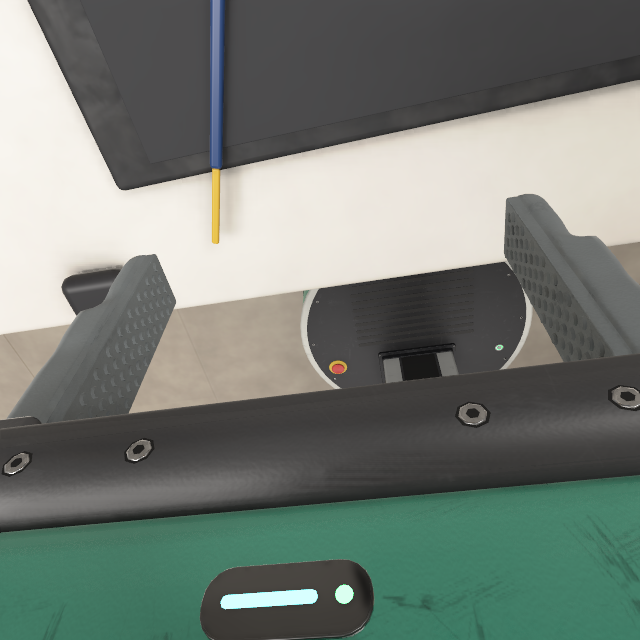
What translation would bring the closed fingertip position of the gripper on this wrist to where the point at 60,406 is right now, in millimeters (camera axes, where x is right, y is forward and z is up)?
(-60, -53, -41)

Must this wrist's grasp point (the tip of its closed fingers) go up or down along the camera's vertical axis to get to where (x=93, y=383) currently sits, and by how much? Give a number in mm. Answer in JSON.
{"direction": "down", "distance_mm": 37}

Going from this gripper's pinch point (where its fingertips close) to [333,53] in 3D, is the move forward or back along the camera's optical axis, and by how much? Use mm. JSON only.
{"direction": "forward", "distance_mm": 265}

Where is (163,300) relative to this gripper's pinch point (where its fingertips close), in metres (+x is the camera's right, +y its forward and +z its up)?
(-0.054, 0.000, -0.015)

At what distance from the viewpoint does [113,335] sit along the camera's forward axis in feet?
0.432

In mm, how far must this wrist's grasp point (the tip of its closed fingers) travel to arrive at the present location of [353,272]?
424

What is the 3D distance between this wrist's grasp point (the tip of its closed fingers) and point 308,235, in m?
0.400

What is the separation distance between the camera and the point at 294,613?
0.053m

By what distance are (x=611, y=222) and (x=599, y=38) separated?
19.6cm

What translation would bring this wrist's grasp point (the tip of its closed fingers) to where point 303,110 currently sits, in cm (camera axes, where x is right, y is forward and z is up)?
(-1.8, 29.3, 16.9)

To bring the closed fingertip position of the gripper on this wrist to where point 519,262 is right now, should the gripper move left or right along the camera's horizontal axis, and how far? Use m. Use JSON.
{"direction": "right", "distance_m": 0.055}

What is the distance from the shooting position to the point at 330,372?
53.01 inches

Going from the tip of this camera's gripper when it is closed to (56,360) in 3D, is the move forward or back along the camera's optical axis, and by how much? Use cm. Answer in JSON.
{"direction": "back", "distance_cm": 3.9}

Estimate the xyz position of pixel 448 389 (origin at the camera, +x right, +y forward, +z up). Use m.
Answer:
(0.019, 0.076, -0.011)

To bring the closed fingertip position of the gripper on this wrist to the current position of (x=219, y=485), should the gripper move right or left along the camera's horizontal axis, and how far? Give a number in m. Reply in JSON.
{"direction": "left", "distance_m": 0.017}

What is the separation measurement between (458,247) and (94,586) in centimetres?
54.6

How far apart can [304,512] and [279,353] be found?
5.283 feet

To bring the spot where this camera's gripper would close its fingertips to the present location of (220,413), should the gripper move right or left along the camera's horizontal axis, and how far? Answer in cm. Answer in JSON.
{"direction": "left", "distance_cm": 1.9}

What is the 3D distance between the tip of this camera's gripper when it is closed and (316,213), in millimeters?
388

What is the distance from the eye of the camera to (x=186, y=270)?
0.586m
